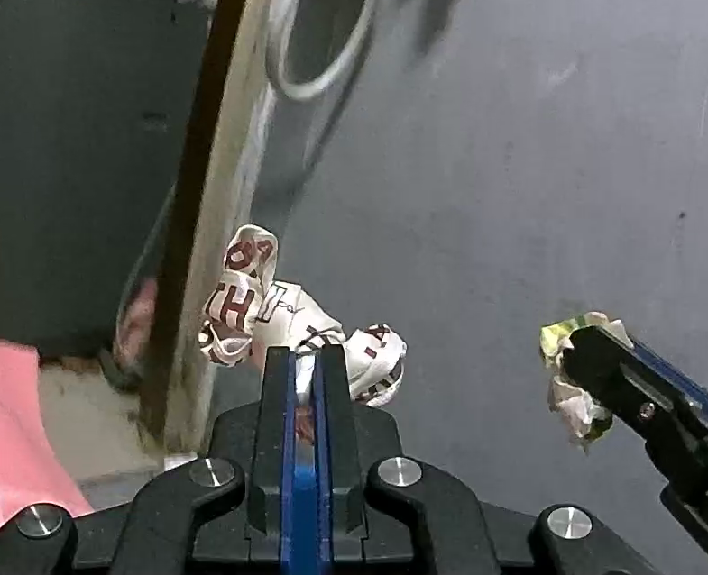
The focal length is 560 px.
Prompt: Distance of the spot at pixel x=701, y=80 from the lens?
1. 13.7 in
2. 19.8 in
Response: 2.

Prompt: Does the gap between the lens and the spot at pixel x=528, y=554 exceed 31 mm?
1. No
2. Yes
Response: 2.

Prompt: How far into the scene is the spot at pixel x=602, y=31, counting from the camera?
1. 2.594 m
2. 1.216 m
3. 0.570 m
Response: 3.

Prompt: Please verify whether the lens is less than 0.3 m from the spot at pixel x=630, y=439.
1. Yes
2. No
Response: 2.

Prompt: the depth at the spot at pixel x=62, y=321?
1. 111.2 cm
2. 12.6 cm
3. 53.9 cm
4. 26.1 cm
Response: 1.

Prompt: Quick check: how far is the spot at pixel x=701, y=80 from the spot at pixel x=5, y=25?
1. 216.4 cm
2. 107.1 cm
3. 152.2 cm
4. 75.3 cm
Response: 2.

